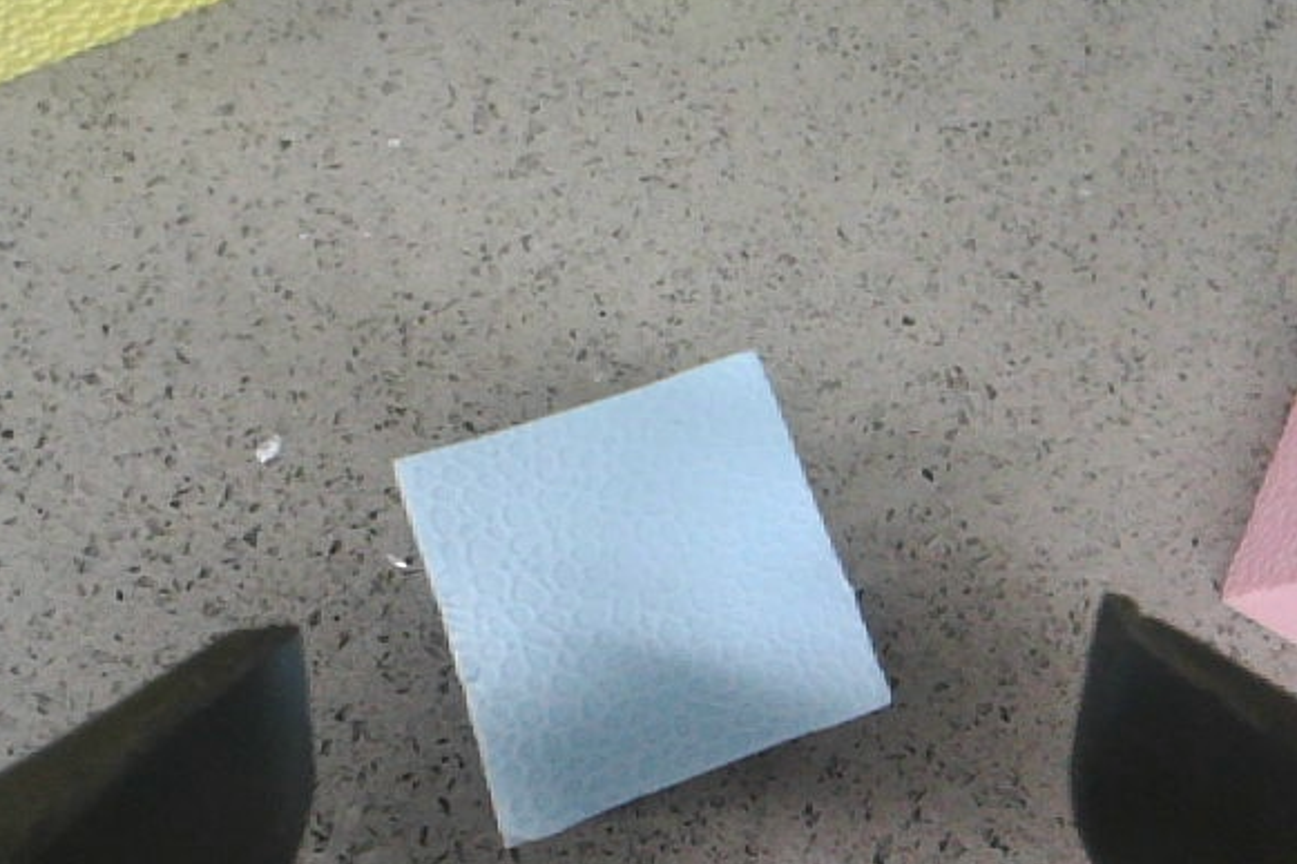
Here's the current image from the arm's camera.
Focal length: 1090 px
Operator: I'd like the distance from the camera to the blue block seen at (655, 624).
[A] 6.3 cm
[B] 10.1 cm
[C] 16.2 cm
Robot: C
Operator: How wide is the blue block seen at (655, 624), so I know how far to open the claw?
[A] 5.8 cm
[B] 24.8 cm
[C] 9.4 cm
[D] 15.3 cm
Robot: A
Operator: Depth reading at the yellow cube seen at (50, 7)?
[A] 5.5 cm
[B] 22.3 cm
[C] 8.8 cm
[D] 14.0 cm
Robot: B
